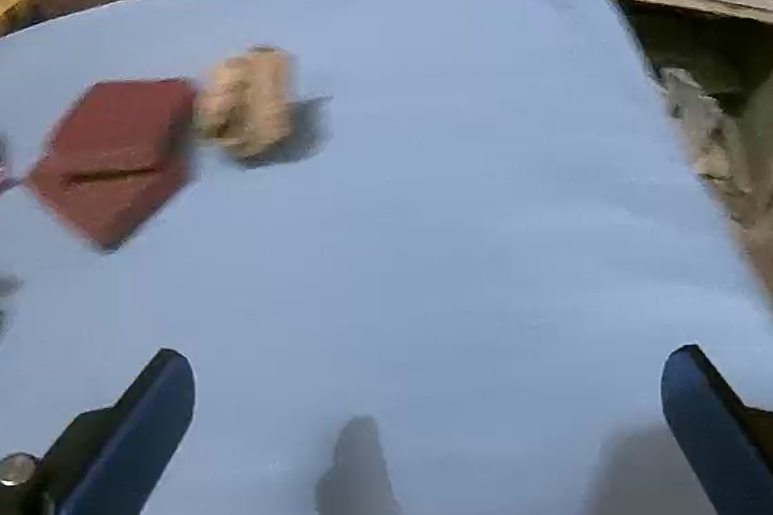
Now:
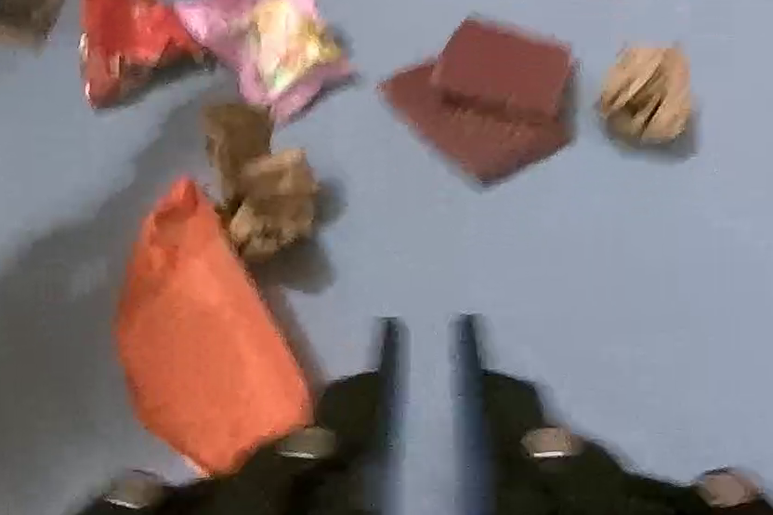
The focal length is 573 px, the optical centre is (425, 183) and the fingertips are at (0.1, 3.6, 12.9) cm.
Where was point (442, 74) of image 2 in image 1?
[56, 155]
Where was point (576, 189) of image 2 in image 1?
[195, 220]
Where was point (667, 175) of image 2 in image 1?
[288, 173]
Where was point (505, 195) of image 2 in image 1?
[130, 250]
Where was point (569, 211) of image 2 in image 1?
[187, 250]
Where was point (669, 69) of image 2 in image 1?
[253, 74]
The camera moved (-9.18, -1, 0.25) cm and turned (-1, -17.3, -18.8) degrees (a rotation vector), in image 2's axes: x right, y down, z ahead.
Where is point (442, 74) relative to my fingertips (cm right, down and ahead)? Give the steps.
In image 1: (56, 155)
Lens distortion: too large to triangulate
Depth ≈ 26.6 cm
Right of the camera = (x − centre x) × depth / focal length = (442 − 425) × 26.6 / 573 = 0.8 cm
Down from the camera = (y − centre y) × depth / focal length = (74 − 183) × 26.6 / 573 = -5.1 cm
From the fingertips = (right, down, depth) − fingertips = (0.8, -5.1, 26.6) − (0.1, 3.6, 12.9) = (0.7, -8.7, 13.7) cm
Is that point where the fingertips would close? no
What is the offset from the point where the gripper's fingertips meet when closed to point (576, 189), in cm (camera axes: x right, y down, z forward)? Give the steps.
In image 1: (195, 220)
Lens distortion: too large to triangulate
Depth ≈ 24.1 cm
Right of the camera ≈ 6.5 cm
Down from the camera ≈ 0.2 cm
From the fingertips = (right, down, depth) − fingertips = (6.5, 0.2, 24.1) − (0.1, 3.6, 12.9) = (6.4, -3.4, 11.2) cm
Is that point where the fingertips would close? no
